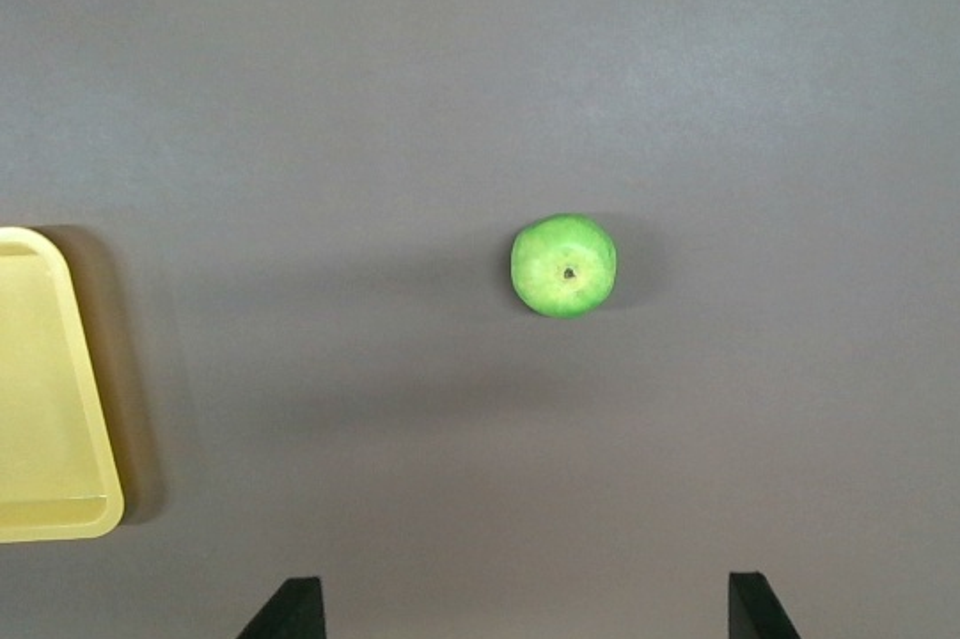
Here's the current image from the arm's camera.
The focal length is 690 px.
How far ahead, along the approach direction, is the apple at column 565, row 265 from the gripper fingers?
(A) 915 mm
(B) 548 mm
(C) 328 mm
C

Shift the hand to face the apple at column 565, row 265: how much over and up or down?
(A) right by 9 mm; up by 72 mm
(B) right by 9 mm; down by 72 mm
A

